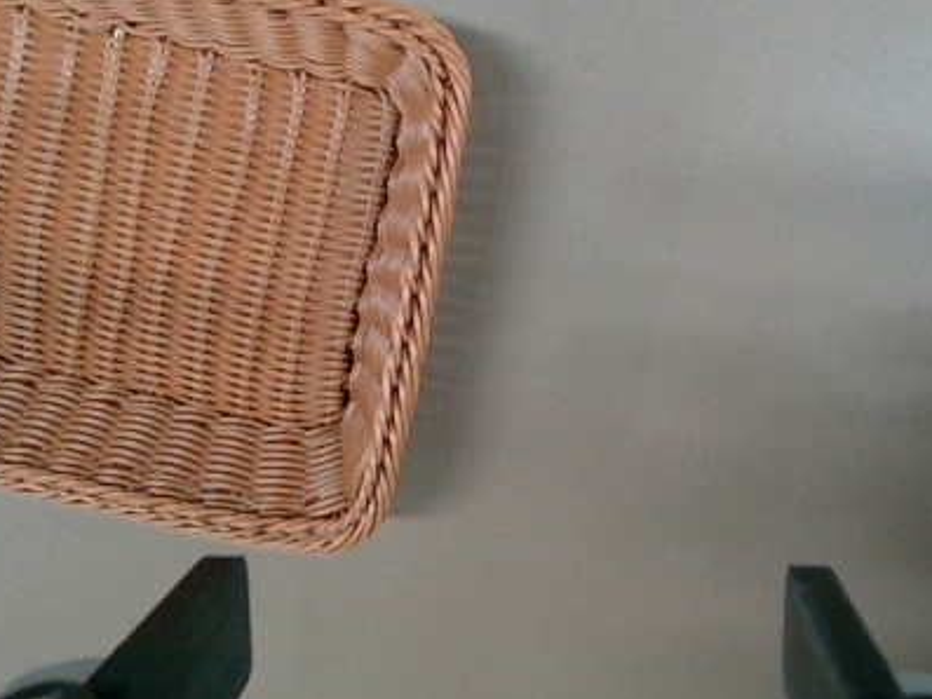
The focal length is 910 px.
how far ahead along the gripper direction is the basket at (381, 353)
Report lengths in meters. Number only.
0.259
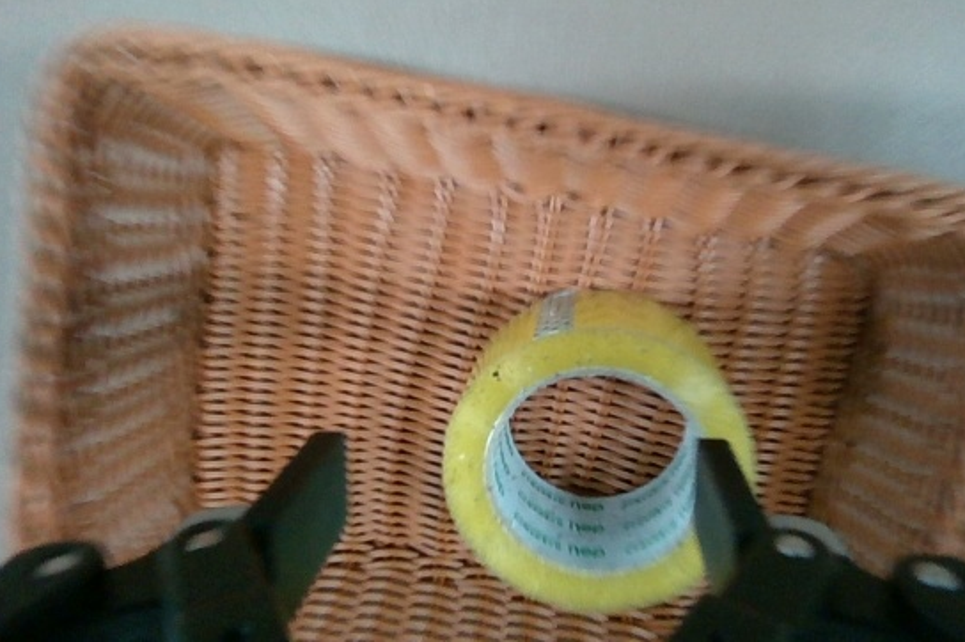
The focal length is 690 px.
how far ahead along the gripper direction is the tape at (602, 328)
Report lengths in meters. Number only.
0.079
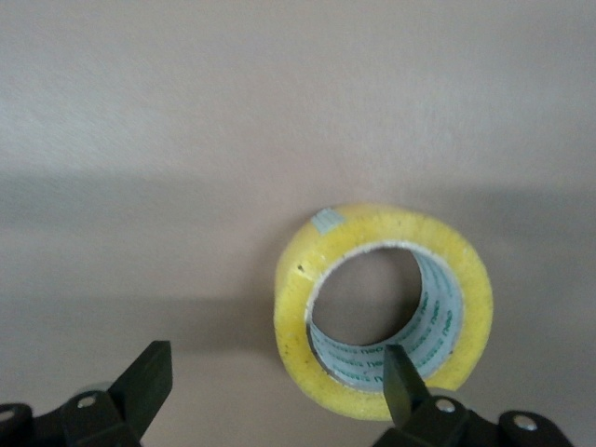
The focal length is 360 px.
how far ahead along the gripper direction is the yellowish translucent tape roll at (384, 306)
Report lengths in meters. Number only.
0.062
